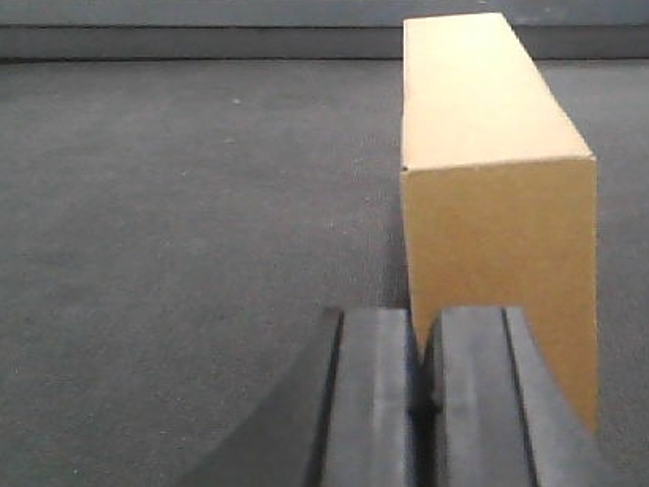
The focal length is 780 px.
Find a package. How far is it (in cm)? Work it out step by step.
Position in the image: (497, 166)
Opposite edges: (404, 221), (594, 221)
Apparent size = 594 - 404 = 190 px
True size ≈ 5.5 cm
Depth = focal length * true size / apparent size = 780 * 5.5 / 190 = 22.6 cm
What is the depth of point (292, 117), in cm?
74.6
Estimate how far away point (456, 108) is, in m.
0.271
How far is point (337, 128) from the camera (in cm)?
71.2
